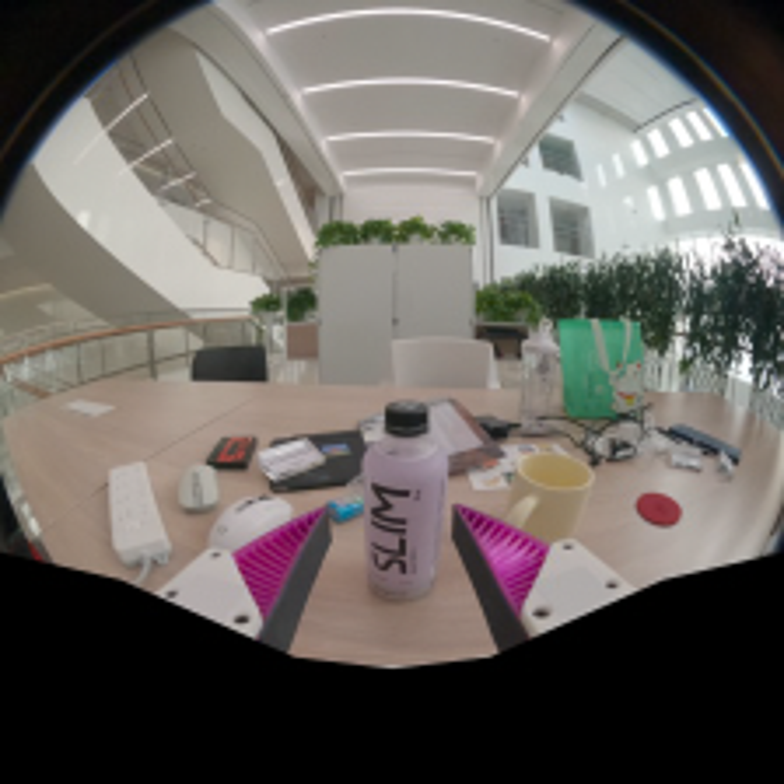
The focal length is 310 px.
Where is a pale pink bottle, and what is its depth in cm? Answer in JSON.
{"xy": [404, 509], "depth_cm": 19.9}
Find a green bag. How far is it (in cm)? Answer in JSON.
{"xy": [600, 365], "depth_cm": 64.4}
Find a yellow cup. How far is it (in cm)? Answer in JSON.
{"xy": [554, 470], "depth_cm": 32.3}
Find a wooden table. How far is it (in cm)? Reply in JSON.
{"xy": [141, 428], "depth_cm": 57.5}
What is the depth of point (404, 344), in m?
1.122
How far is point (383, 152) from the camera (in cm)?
585.8
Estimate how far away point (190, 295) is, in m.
3.165
